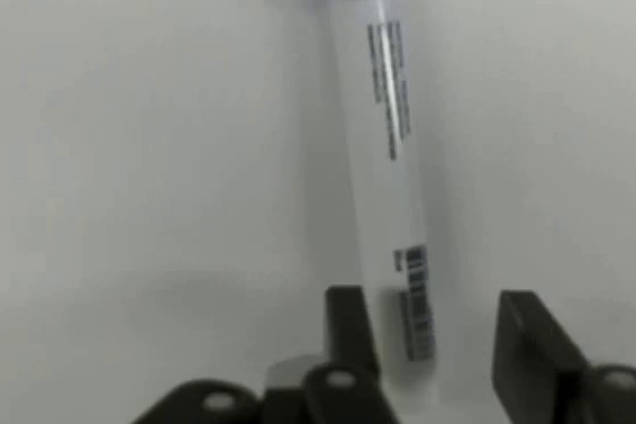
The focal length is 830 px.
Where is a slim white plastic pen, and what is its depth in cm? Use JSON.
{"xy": [380, 120], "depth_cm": 18.0}
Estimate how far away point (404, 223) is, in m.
0.185
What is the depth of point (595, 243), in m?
0.202
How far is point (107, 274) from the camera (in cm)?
19.8
